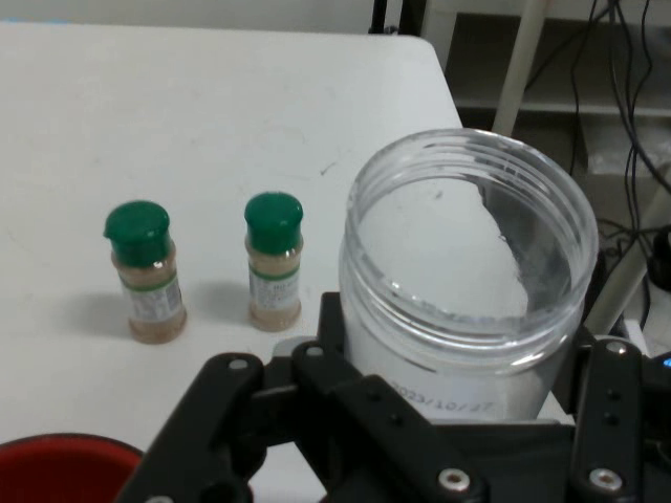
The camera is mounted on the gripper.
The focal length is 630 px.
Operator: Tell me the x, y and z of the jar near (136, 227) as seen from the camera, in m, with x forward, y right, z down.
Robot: 0.366, -0.115, -0.013
